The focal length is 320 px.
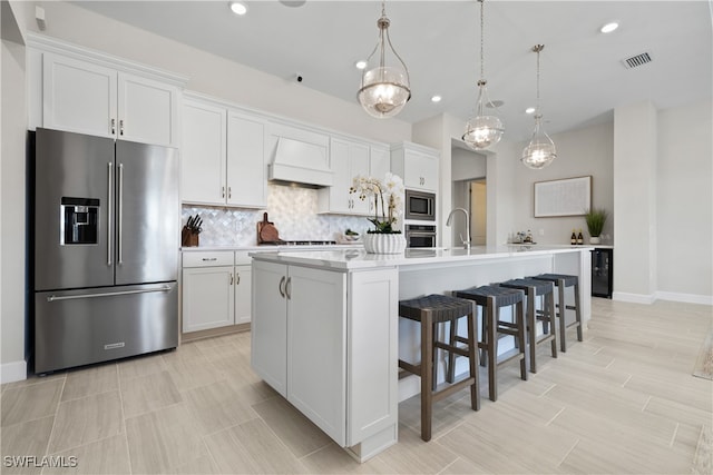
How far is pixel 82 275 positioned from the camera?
241cm

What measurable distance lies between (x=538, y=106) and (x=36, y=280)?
637cm

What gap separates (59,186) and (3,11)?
3.61 ft

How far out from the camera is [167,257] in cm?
276

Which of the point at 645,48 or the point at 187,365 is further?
the point at 645,48

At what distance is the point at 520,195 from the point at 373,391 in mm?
6786

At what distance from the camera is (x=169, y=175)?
2.78m

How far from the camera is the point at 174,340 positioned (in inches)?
111

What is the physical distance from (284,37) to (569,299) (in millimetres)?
4237

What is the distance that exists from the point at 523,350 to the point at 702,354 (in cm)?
191

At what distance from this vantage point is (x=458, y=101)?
4.99 metres

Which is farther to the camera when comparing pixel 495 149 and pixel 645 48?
pixel 495 149

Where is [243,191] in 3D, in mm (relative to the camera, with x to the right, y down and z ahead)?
(-1297, -524, 3666)

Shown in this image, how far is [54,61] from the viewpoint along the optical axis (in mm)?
2414

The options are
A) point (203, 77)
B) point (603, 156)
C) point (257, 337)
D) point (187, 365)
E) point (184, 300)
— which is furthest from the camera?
point (603, 156)

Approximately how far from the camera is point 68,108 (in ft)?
8.07

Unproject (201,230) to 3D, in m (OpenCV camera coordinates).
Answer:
(-1.78, -0.08, 3.66)

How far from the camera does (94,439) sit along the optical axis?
1579 millimetres

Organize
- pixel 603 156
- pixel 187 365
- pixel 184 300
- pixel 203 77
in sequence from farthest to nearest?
pixel 603 156
pixel 203 77
pixel 184 300
pixel 187 365

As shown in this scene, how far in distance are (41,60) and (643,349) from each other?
5504 mm

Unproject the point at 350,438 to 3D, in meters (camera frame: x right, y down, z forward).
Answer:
(-0.03, 0.88, 1.39)

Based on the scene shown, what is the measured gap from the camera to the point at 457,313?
176 cm

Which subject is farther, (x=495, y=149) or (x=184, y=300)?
(x=495, y=149)
